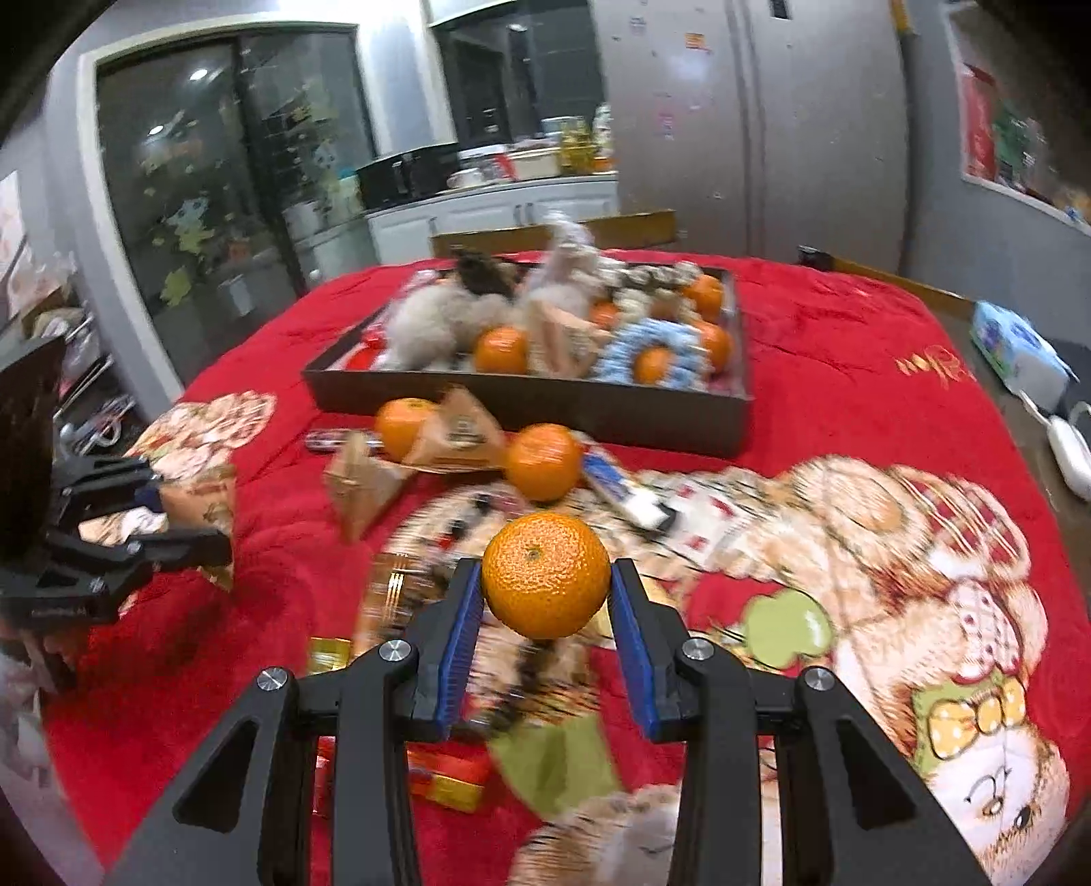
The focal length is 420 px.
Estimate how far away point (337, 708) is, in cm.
6.5
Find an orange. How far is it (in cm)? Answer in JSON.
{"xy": [543, 567], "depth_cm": 10.9}
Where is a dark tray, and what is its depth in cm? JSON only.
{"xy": [706, 422], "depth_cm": 20.1}
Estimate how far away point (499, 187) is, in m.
1.525
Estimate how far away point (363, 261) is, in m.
2.033
